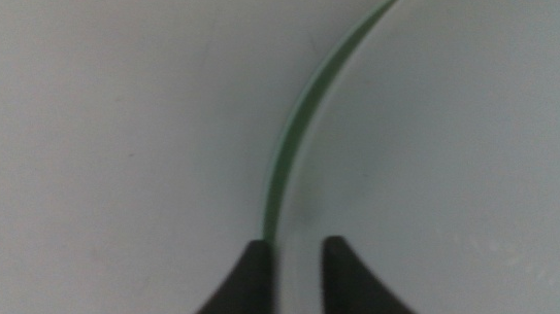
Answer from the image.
What planar nudge makes the fingers point straight at the pale mint green bowl near 289,145?
0 centimeters to the left, 2 centimeters up
How far ahead of the fingertips is the pale mint green bowl near 289,145, measured along the gripper's pointing direction?
[a] 12 centimeters
[b] 19 centimeters
[c] 5 centimeters
[d] 8 centimeters
c
